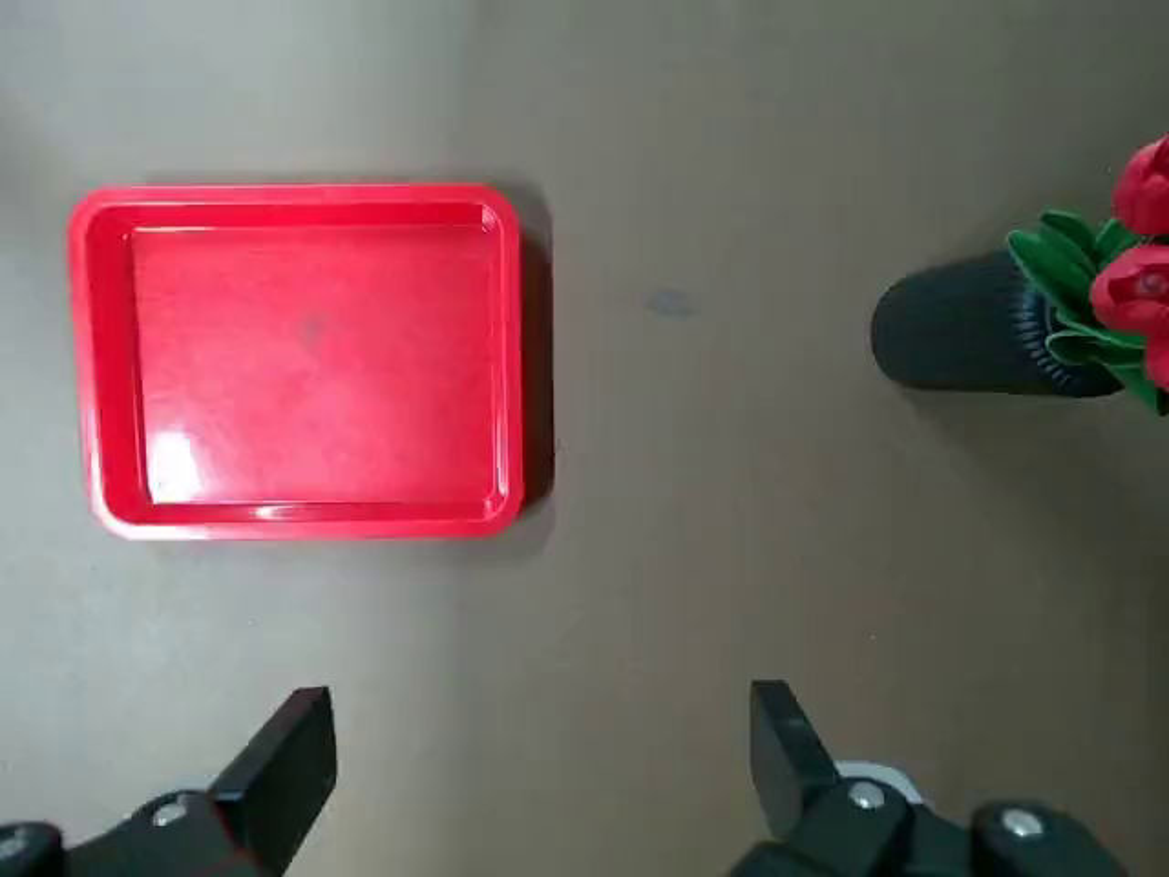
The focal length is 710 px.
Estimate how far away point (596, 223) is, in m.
0.553
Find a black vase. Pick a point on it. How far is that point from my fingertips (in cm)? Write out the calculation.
Where the fingertips would meet: pixel (548, 689), depth ≈ 15.6 cm
Black vase: pixel (963, 324), depth ≈ 43.4 cm
Forward = object depth - fingertip depth = 43.4 - 15.6 = 27.8 cm
Right of the fingertips ≈ 24.1 cm
Down from the fingertips ≈ -12.7 cm
Distance = √(forward² + right² + down²) = √(27.8² + 24.1² + (-12.7)²) = 38.9 cm
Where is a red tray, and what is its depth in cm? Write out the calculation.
Position in the image: (298, 351)
Edge pixels: (78, 364), (518, 359)
Apparent size = √((518 - 78)² + (364 - 359)²) = 440 px
Actual size ≈ 33.1 cm
Distance from the camera = focal length · actual size / apparent size = 710 · 33.1 / 440 = 53.4 cm
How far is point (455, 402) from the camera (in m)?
0.563
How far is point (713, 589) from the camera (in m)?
0.584
